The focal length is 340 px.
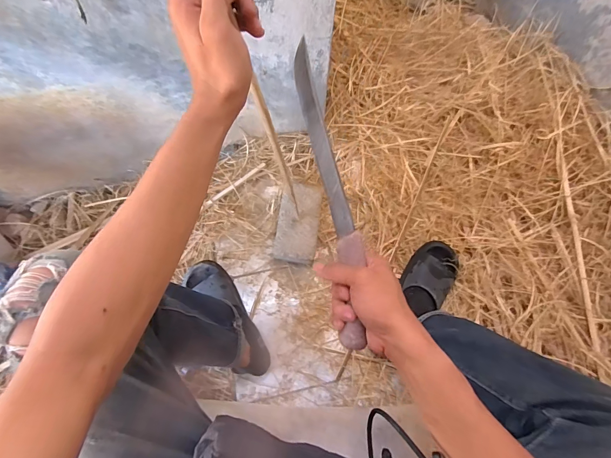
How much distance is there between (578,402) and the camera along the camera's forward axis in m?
0.421

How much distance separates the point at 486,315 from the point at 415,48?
822 mm

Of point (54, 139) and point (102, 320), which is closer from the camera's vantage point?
point (102, 320)

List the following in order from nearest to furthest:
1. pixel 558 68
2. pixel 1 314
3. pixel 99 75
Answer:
1. pixel 1 314
2. pixel 99 75
3. pixel 558 68

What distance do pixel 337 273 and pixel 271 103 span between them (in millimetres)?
624

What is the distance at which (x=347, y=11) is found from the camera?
1197 millimetres

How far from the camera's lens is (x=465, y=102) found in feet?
3.213

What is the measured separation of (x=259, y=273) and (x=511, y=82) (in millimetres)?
909

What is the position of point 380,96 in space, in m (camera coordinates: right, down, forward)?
(0.227, -0.401, 1.039)

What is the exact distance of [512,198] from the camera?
90.7cm

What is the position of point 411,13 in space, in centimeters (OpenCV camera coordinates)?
(35.0, -71.3, 113.6)

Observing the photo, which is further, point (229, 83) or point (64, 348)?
point (229, 83)

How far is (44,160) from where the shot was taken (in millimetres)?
892

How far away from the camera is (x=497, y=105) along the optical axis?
960 millimetres

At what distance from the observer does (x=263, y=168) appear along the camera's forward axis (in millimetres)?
996

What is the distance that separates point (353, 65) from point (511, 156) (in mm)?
528

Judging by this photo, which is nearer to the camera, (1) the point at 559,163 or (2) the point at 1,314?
(2) the point at 1,314

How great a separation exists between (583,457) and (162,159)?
526 mm

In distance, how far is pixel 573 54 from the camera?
3.078 ft

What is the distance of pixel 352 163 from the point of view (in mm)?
1008

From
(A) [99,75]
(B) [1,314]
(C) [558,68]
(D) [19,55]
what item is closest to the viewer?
(B) [1,314]

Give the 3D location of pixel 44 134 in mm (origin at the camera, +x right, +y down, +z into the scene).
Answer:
(-620, -223, 817)

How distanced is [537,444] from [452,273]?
491 mm
